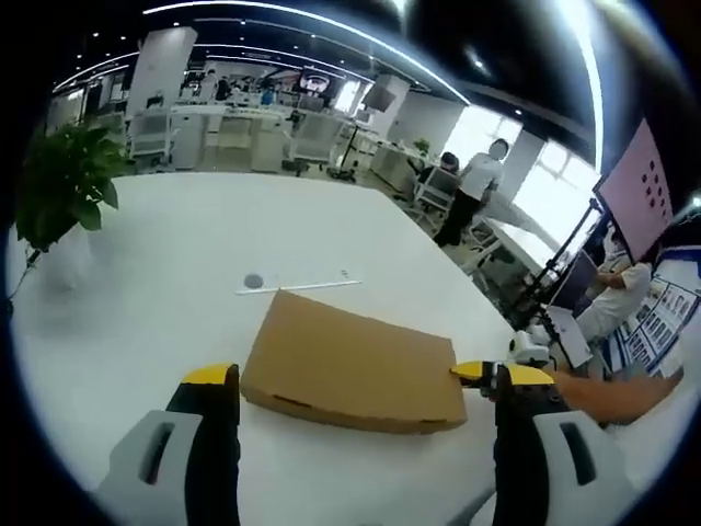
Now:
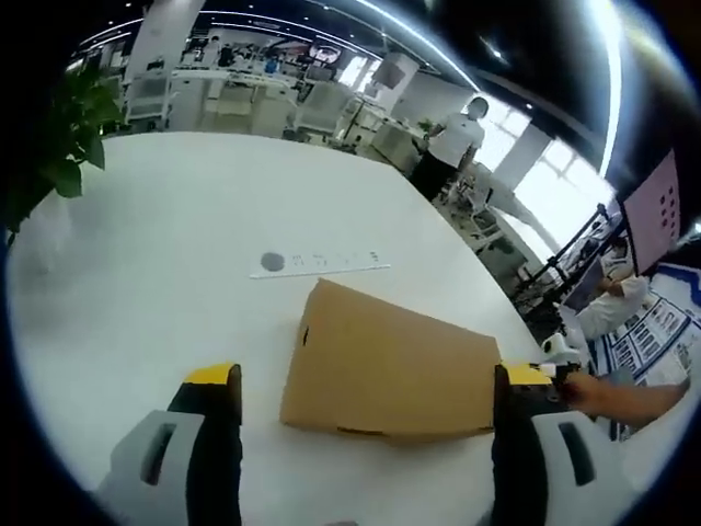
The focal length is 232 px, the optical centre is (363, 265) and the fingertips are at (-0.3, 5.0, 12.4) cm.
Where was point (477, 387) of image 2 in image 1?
[435, 382]
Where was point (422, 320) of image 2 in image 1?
[374, 324]
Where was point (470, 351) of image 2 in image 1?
[424, 351]
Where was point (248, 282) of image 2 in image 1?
[232, 298]
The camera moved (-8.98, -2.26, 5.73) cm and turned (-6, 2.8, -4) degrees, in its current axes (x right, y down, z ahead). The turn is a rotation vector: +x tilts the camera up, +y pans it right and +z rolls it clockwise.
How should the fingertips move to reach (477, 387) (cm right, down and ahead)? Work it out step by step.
In image 1: (435, 382)
Lens distortion: too large to triangulate
Depth ≈ 23.8 cm
Right of the camera ≈ 14.3 cm
Down from the camera ≈ 15.4 cm
From the fingertips = (right, down, depth) − fingertips = (14.3, 15.4, 23.8) − (-0.3, 5.0, 12.4) = (14.6, 10.4, 11.4) cm
Between the fingers? no
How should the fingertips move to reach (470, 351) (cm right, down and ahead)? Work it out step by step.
In image 1: (424, 351)
Lens distortion: too large to triangulate
Depth ≈ 27.9 cm
Right of the camera ≈ 14.7 cm
Down from the camera ≈ 11.8 cm
From the fingertips = (right, down, depth) − fingertips = (14.7, 11.8, 27.9) − (-0.3, 5.0, 12.4) = (15.0, 6.8, 15.5) cm
Between the fingers? no
